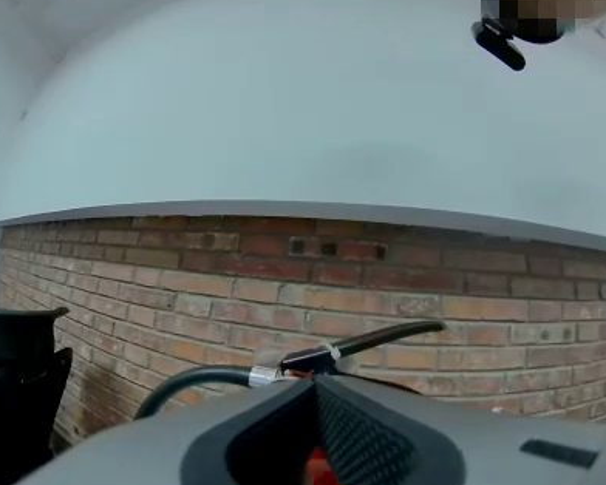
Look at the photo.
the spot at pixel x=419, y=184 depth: 39.1 cm
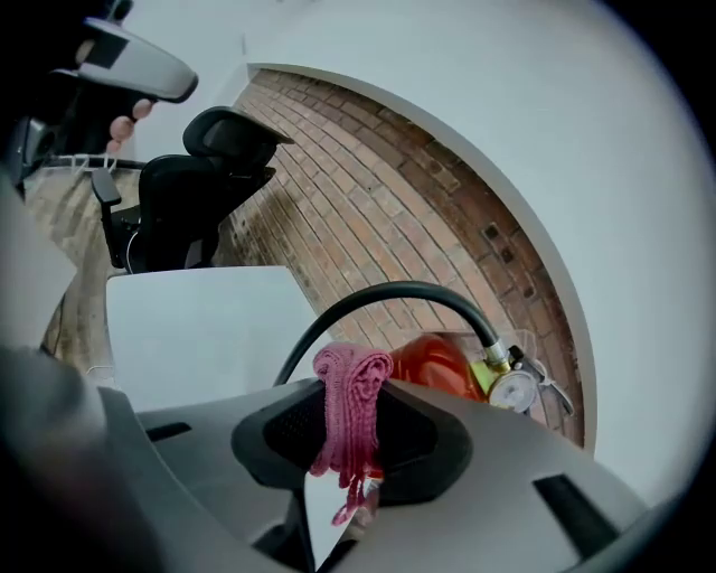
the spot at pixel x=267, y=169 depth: 50.7 cm
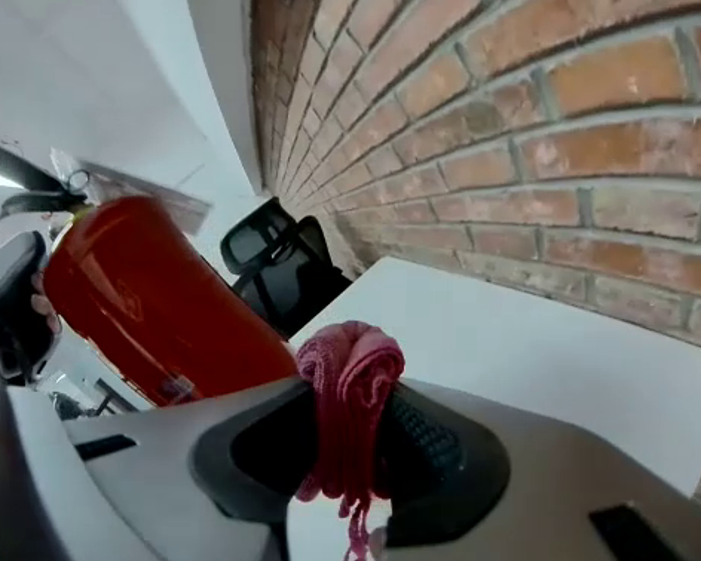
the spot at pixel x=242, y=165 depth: 108.1 cm
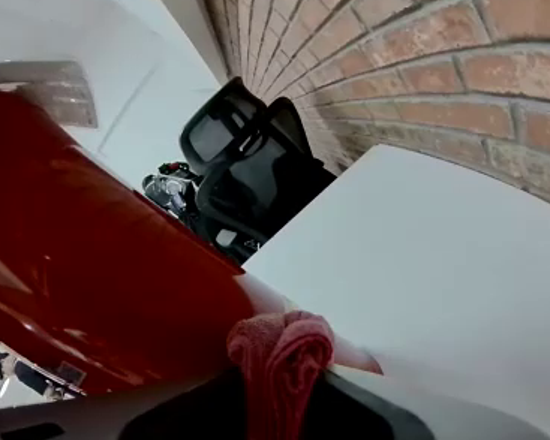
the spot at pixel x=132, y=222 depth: 10.4 cm
